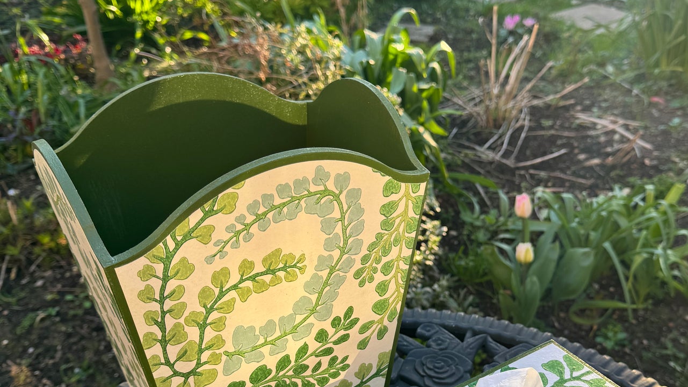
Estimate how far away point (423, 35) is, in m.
3.72
